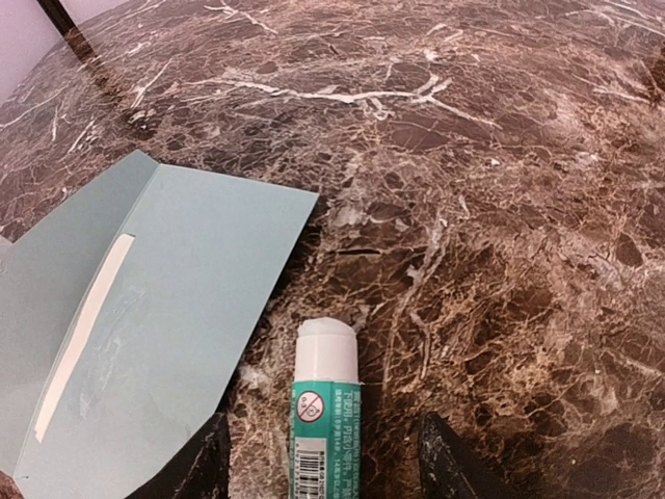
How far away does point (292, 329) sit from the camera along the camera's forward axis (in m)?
0.14

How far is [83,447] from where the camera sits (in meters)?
0.13

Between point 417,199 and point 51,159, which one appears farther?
point 51,159

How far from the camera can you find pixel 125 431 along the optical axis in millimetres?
126

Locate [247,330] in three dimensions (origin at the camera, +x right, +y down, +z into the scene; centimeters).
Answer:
(-3.0, 3.2, 13.7)

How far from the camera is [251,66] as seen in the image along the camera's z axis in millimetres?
239

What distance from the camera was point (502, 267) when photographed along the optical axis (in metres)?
0.13

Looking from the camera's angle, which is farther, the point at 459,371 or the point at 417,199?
the point at 417,199

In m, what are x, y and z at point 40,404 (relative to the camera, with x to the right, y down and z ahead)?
(-0.158, 0.086, 0.142)

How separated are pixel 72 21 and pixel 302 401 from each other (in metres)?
0.92

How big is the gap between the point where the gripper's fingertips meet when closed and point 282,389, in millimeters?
39

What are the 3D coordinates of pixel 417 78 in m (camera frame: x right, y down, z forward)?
(0.058, -0.105, 0.196)

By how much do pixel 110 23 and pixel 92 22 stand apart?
0.12m

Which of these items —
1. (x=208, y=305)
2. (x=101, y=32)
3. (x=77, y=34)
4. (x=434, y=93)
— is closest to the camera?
(x=208, y=305)

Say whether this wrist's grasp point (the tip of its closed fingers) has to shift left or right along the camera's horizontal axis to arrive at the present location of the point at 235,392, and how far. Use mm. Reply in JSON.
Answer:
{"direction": "left", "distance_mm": 35}

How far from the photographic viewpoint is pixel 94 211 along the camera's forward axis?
0.554 feet

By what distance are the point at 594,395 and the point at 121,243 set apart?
0.765 feet

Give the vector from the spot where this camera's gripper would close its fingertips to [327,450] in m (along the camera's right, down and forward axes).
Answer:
(0.001, 0.008, 0.002)

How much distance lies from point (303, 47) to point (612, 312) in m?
0.26

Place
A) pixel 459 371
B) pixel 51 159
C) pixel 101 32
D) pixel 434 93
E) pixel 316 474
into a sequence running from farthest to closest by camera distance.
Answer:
1. pixel 101 32
2. pixel 51 159
3. pixel 434 93
4. pixel 459 371
5. pixel 316 474

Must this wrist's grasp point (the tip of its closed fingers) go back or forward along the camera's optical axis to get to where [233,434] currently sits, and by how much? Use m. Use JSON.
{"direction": "forward", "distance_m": 0.030}

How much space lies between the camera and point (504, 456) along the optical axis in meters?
0.10

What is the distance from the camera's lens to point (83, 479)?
0.388 feet

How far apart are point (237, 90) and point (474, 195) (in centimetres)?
17.1

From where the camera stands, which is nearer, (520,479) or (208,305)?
(520,479)

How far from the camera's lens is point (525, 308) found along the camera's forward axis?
123 millimetres

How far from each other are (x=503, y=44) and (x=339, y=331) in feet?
0.75
